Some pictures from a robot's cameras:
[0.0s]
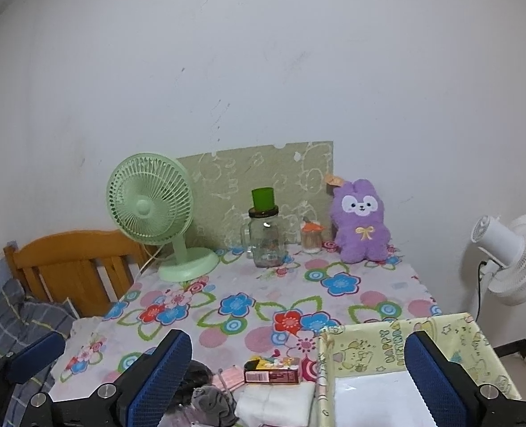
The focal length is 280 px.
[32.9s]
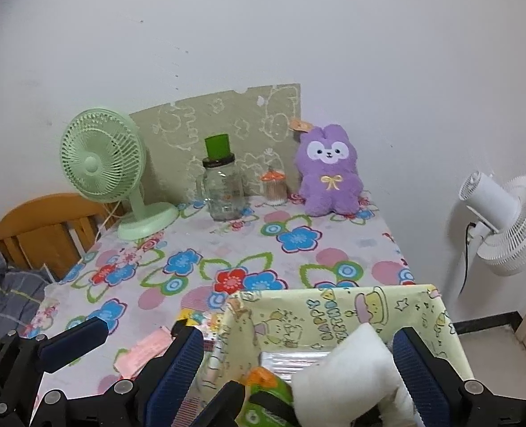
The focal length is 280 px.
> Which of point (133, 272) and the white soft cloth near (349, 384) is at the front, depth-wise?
The white soft cloth near (349, 384).
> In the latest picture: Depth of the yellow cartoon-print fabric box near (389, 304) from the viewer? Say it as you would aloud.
Twenty-two centimetres.
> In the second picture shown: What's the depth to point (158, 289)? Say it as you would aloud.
Forty-three centimetres.
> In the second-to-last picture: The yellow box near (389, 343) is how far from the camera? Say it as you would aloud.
Twenty-seven centimetres.
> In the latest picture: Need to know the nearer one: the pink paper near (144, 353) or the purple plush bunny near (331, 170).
The pink paper.
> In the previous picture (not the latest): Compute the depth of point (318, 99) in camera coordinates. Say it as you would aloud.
Sixty-seven centimetres.
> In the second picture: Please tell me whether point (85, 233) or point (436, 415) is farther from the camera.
Point (85, 233).
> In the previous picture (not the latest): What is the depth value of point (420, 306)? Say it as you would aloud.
Forty-two centimetres.
